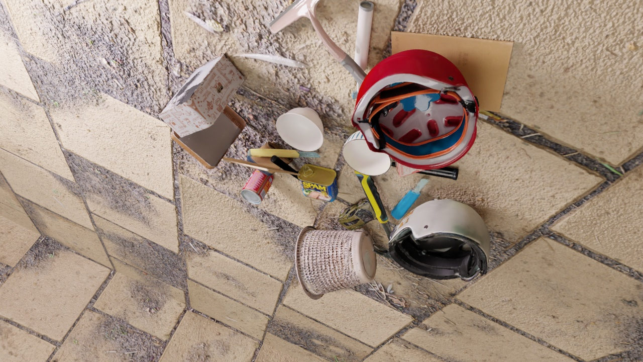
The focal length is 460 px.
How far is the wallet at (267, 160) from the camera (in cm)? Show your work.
Edge pixels: (246, 158), (292, 160)
Real size across the line of sight ≈ 12.7 cm
Size in the image = √((292 - 246)² + (160 - 158)²) = 46 px
Distance = focal length · real size / size in the image = 460 · 12.7 / 46 = 127.0 cm
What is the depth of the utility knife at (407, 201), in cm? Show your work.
Edge pixels: (427, 178), (393, 218)
Real size across the line of sight ≈ 13.3 cm
Size in the image = √((427 - 393)² + (218 - 178)²) = 52 px
Distance = focal length · real size / size in the image = 460 · 13.3 / 52 = 117.7 cm
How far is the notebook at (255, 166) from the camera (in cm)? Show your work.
Edge pixels: (223, 157), (295, 174)
Real size across the line of sight ≈ 19.1 cm
Size in the image = √((295 - 223)² + (174 - 157)²) = 74 px
Distance = focal length · real size / size in the image = 460 · 19.1 / 74 = 118.7 cm
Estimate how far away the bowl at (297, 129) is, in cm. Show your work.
Edge pixels: (276, 129), (323, 129)
Real size across the line of sight ≈ 11.0 cm
Size in the image = 323 - 276 = 47 px
Distance = focal length · real size / size in the image = 460 · 11.0 / 47 = 107.7 cm
